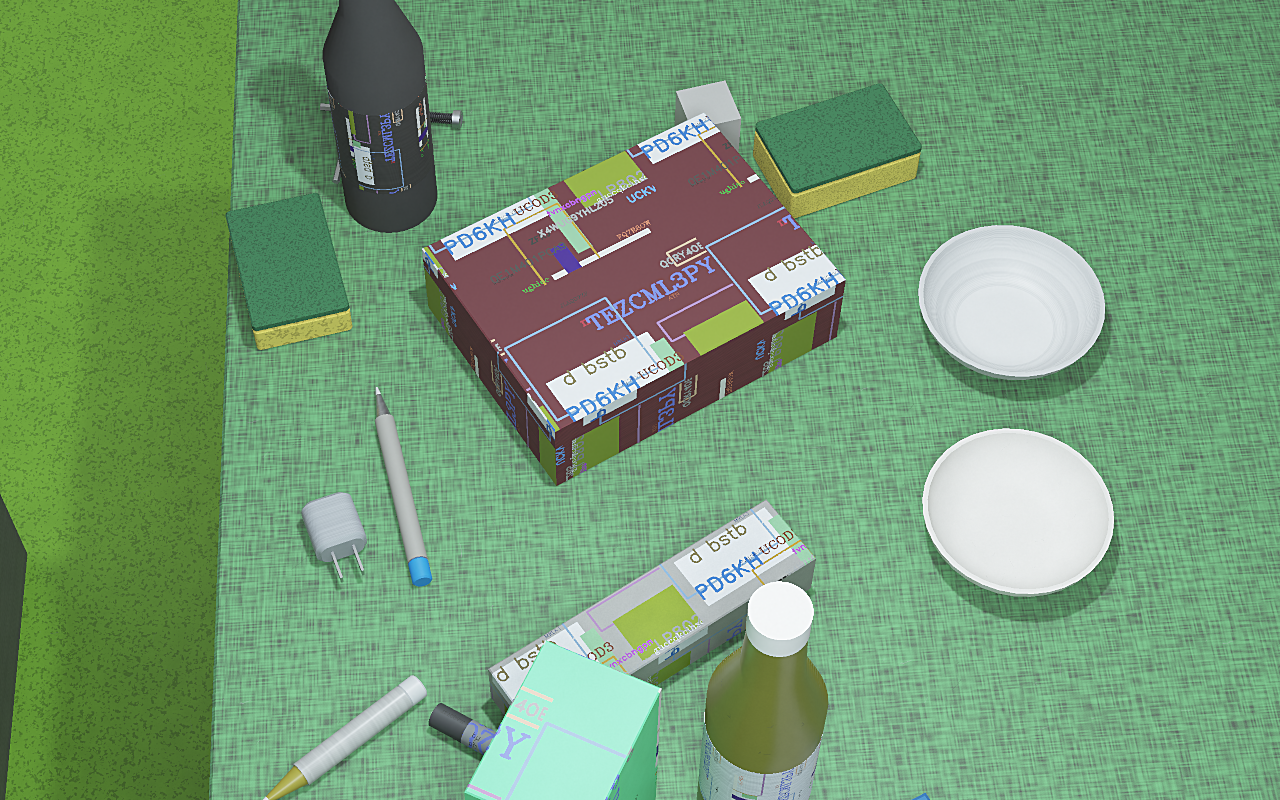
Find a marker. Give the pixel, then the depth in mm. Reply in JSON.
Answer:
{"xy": [402, 494], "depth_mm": 1276}

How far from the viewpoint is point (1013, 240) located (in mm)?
1369

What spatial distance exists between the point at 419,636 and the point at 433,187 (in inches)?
12.28

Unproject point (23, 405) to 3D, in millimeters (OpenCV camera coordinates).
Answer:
(-651, 6, 2296)

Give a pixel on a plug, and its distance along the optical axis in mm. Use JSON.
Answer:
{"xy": [334, 528], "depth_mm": 1251}

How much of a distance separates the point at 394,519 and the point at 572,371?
0.137 m

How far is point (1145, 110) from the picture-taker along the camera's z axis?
146.2cm

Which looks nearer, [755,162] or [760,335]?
[760,335]

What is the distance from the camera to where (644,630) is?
1201 millimetres

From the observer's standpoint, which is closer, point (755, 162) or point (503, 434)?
point (503, 434)

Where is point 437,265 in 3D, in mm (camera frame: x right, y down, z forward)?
(-122, -81, 1305)

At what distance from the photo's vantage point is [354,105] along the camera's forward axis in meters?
1.294

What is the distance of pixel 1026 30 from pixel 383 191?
467 millimetres

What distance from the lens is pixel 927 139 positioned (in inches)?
56.90

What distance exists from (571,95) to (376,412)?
284 millimetres

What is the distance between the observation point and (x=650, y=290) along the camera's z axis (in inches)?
51.07

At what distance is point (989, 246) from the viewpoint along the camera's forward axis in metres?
1.371

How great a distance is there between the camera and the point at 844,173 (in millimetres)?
1387

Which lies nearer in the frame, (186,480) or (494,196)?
(494,196)
